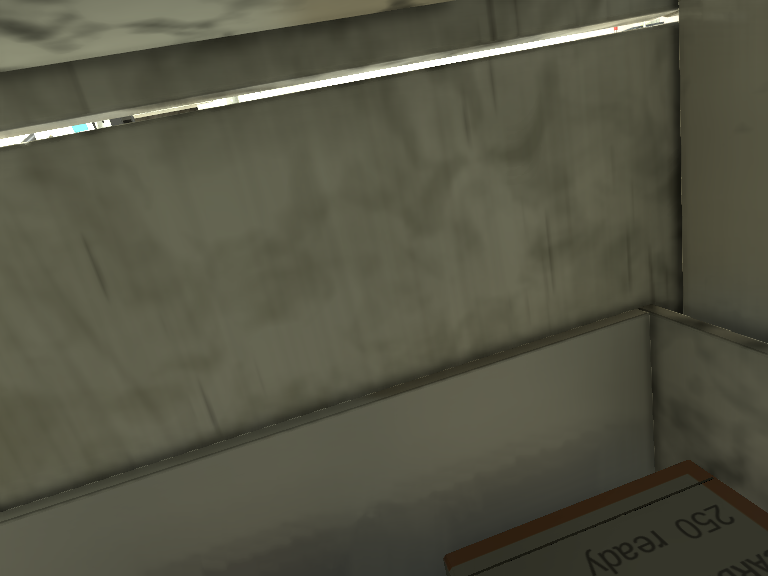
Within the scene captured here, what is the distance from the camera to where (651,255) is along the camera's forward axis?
0.21 m

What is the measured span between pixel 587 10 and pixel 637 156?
6.1 cm

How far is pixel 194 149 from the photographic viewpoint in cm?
15.3

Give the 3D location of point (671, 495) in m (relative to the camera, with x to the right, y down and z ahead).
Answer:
(0.093, 0.067, 0.152)

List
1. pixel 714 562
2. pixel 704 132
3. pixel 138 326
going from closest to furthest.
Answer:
pixel 714 562
pixel 138 326
pixel 704 132

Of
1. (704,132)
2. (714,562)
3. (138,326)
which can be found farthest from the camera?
(704,132)

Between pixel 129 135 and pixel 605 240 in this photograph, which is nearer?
pixel 129 135

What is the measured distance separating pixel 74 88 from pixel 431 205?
4.74 inches

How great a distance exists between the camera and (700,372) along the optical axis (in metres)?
0.19

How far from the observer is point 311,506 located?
0.612 ft

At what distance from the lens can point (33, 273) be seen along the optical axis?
0.490ft

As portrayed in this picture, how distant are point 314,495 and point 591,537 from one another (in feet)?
0.33

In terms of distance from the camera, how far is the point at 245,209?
0.16 m

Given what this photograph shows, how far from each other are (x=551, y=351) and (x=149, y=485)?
0.16 m

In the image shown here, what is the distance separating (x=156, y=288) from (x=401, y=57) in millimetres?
116

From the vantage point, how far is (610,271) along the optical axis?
0.21 metres

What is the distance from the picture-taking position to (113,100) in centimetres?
14.4

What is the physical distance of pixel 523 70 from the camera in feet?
0.57

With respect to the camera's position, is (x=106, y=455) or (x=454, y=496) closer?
(x=106, y=455)

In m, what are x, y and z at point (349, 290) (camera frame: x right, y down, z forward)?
(-0.013, 0.001, 0.177)

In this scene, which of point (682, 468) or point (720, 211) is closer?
point (682, 468)

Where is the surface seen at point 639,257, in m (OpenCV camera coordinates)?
(0.114, -0.014, 0.208)

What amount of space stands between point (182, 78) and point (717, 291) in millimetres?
222
